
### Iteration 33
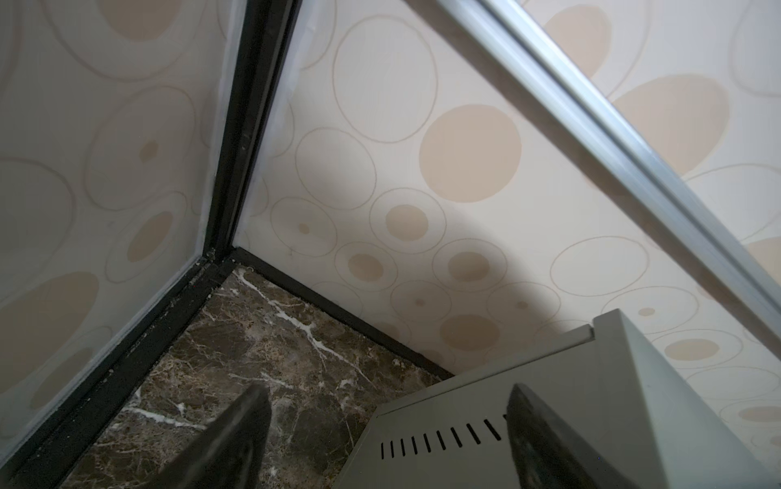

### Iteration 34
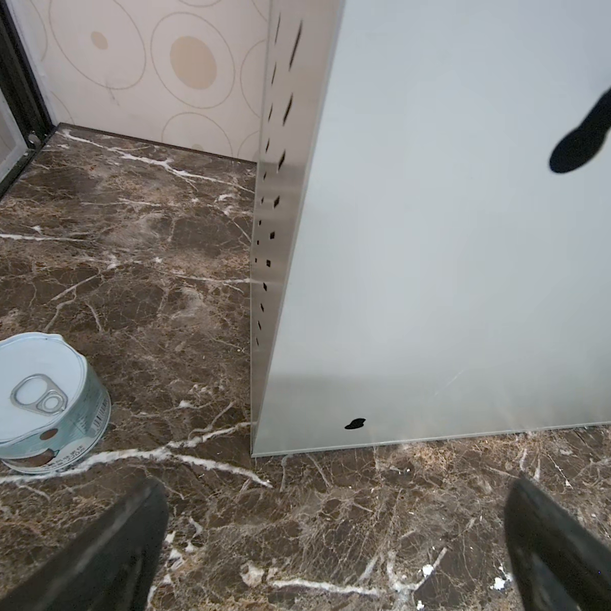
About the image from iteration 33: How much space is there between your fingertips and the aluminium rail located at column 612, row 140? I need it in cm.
Approx. 27.0 centimetres


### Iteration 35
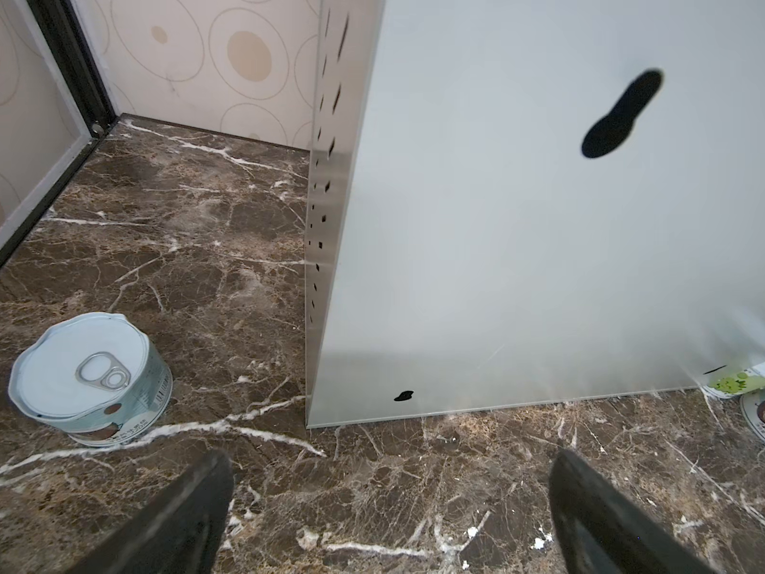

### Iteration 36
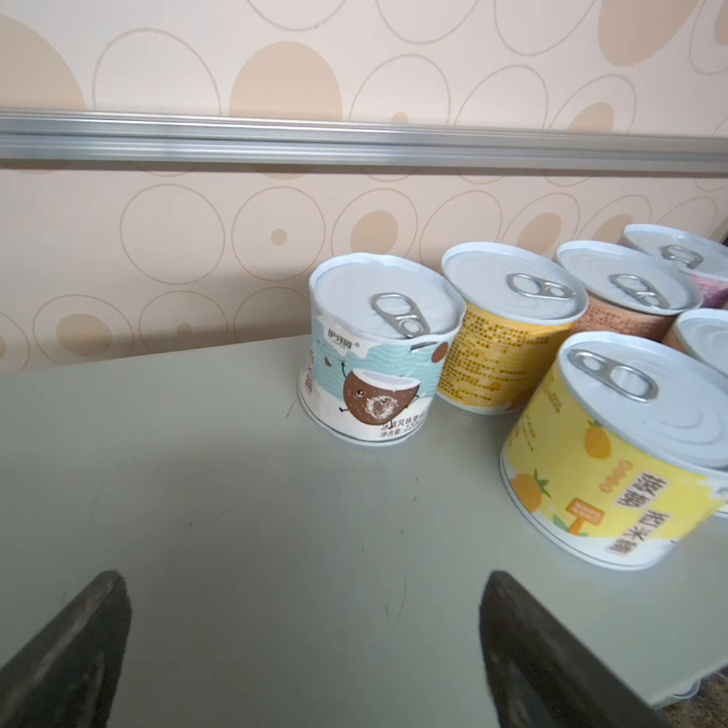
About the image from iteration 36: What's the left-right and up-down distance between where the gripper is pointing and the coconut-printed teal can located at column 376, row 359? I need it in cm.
3.3 centimetres right, 1.1 centimetres up

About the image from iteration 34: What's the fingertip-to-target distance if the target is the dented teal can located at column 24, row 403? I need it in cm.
Approx. 23.3 centimetres

